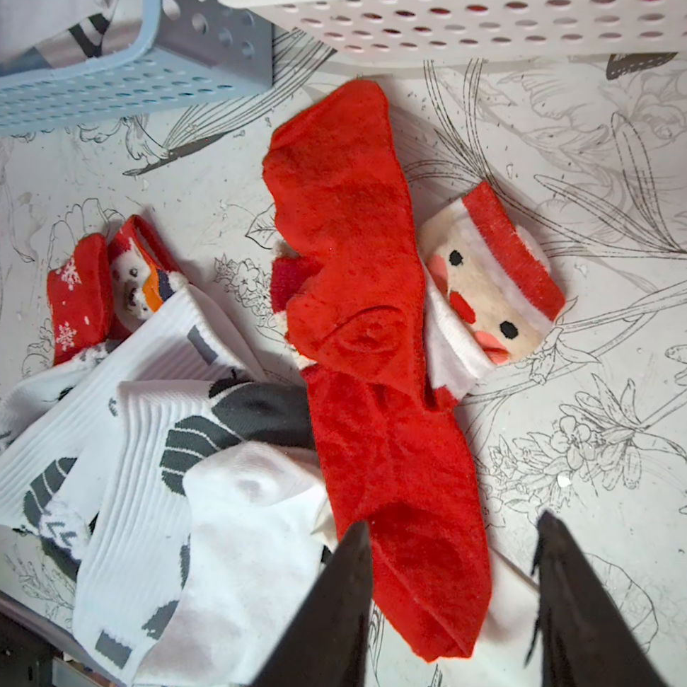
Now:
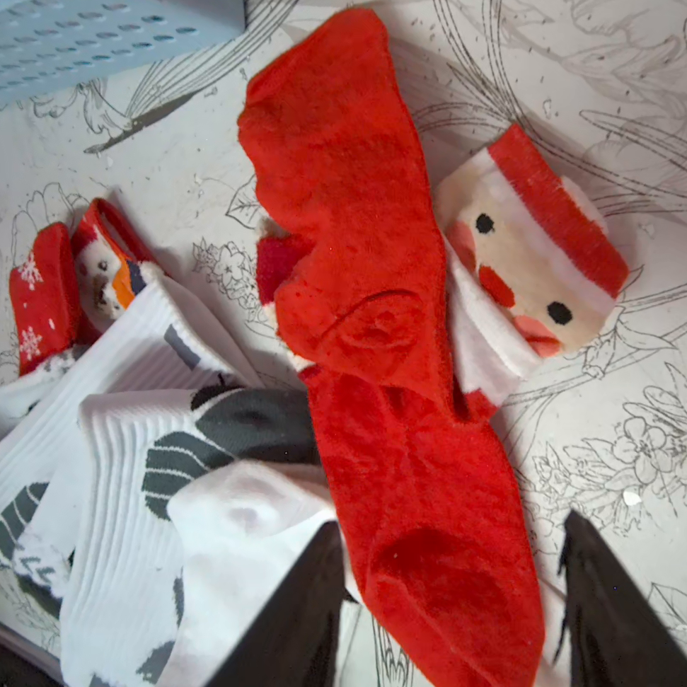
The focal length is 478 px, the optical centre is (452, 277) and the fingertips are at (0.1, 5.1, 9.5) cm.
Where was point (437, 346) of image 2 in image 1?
[414, 352]
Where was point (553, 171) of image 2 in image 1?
[511, 220]
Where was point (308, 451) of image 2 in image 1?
[305, 436]
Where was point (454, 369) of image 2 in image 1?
[427, 370]
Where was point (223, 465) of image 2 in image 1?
[232, 445]
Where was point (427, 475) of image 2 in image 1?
[403, 458]
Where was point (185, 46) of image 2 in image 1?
[220, 96]
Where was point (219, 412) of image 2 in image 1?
[232, 401]
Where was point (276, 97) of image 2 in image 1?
[295, 145]
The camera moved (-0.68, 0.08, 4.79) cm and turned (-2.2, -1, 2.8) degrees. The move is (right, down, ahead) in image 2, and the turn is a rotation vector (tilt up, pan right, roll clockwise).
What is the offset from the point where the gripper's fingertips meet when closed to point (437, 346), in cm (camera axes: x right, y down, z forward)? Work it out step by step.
In image 1: (414, 352)
Lens distortion: small, but non-square pixels can throw off triangulation
Depth ≈ 16.7 cm
Right of the camera ≈ -0.6 cm
Down from the camera ≈ 2.2 cm
From the fingertips = (right, down, depth) - fingertips = (-0.6, 2.2, 16.7) - (0.1, 5.1, 9.5) = (-0.7, -2.9, 7.2) cm
Between the fingers? no
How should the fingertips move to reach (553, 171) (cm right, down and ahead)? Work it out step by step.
In image 1: (511, 220)
Lens distortion: small
With the camera's turn undone = (511, 220) rotated by (2.2, 1, -2.8) degrees = (517, 198)
Disparity in x = 517 - 553 = -36 px
Pixels from centre = 517 - 452 = 65 px
Depth = (focal length × move right - pixels from centre × move ahead) / disparity = (478 × (-0.68) - 65 × 4.79) / (-36) = (-325.04 - 311.35) / (-36) = -636.39 / (-36) = 17.7 cm
Right of the camera ≈ 3.7 cm
Down from the camera ≈ -3.7 cm
From the fingertips = (right, down, depth) - fingertips = (3.7, -3.7, 17.7) - (0.1, 5.1, 9.5) = (3.6, -8.8, 8.2) cm
Between the fingers? no
